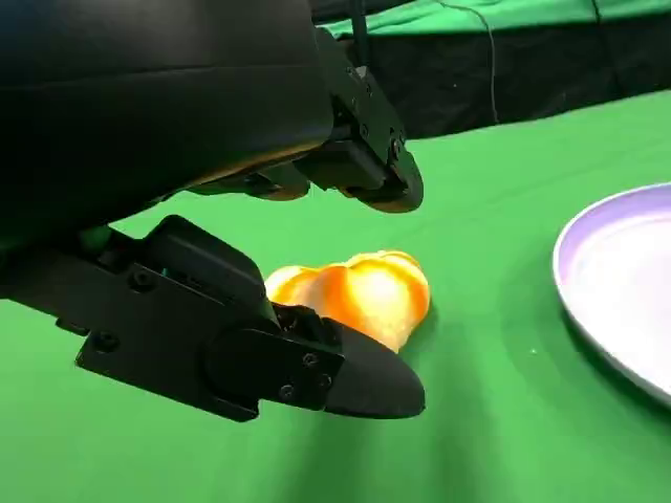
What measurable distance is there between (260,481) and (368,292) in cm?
10.4

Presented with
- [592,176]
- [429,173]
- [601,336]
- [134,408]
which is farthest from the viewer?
[429,173]

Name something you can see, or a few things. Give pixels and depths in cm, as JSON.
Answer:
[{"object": "roll", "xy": [356, 299], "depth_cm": 21.1}]

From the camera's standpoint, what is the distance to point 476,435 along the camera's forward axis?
19.0 centimetres

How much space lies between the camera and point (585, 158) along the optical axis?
1.285 ft

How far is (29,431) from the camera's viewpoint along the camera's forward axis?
0.246 metres

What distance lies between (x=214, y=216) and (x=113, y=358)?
0.383m

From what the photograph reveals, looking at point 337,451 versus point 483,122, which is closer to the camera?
point 337,451

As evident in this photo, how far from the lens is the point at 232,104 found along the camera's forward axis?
2.63 inches

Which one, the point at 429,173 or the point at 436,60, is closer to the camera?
the point at 429,173

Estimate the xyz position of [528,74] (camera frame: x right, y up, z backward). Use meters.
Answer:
(0.347, 0.332, -0.758)

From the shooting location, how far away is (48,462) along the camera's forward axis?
225 mm

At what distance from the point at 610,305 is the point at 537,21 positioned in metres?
0.682

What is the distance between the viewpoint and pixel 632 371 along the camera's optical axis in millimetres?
177

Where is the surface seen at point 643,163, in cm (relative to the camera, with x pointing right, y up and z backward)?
(26.8, 8.0, -36.3)

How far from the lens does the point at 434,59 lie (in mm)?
754

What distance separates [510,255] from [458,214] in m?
0.071

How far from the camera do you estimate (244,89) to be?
0.225ft
